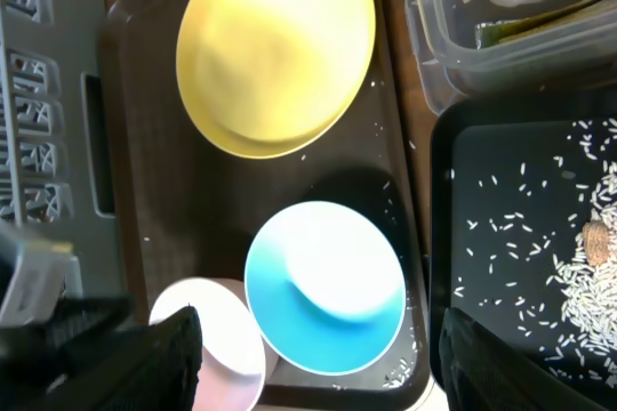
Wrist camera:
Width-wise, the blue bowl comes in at 11.5 cm.
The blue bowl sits 28.6 cm from the camera.
